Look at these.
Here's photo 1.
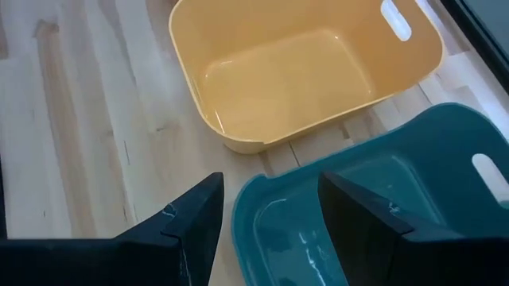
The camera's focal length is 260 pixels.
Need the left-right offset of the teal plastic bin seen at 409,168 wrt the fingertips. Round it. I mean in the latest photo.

right 20 cm

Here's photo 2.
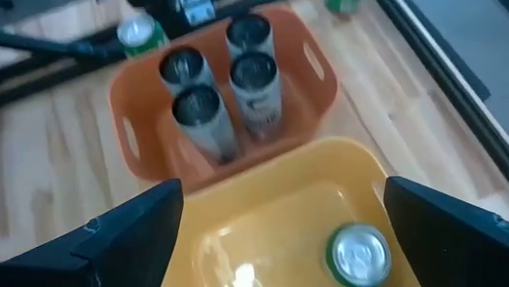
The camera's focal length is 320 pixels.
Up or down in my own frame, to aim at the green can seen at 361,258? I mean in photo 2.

down

